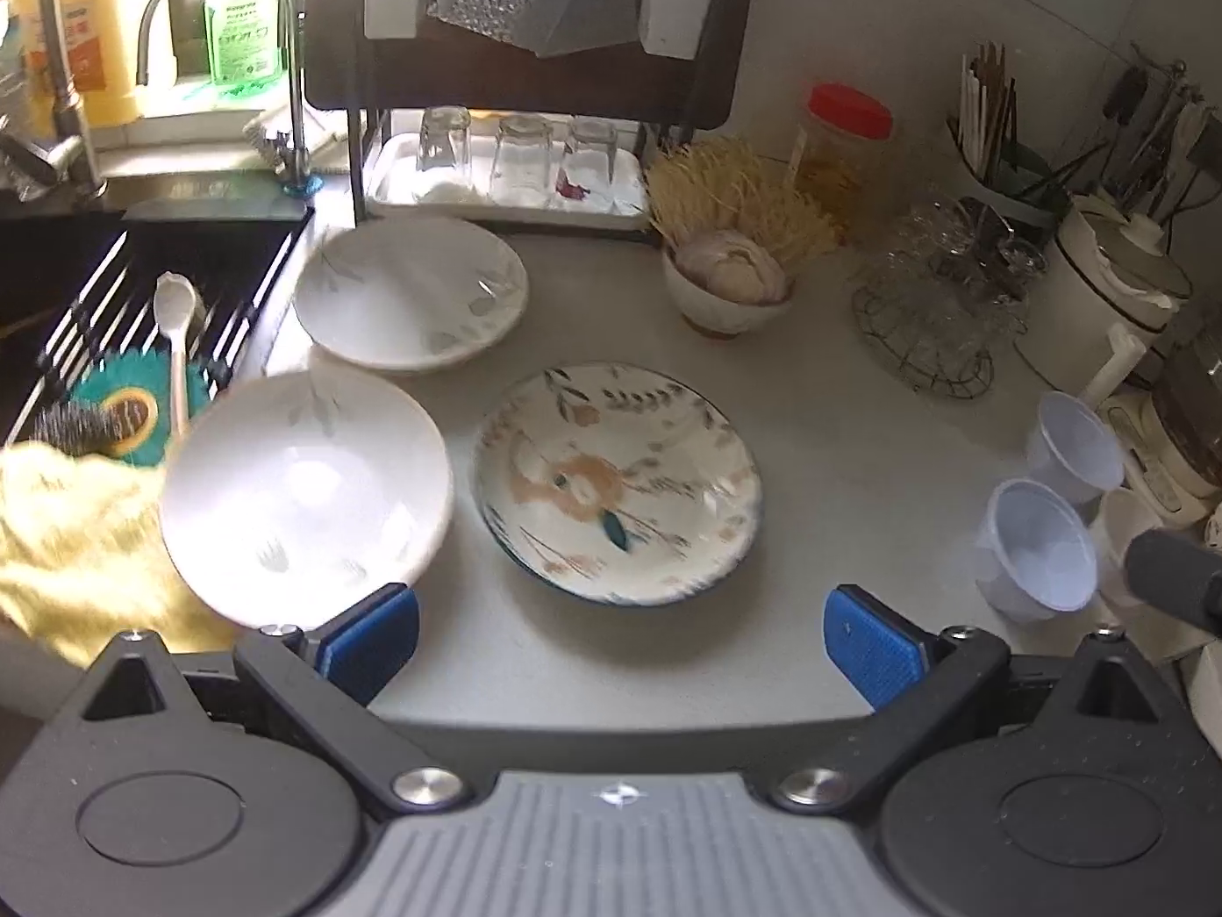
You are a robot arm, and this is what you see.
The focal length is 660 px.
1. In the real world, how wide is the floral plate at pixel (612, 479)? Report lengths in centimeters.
I'd say 18.5 cm.
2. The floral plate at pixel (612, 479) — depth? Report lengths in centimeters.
The depth is 43.9 cm.
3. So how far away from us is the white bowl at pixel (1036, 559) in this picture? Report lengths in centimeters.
About 47.2 cm from the camera.
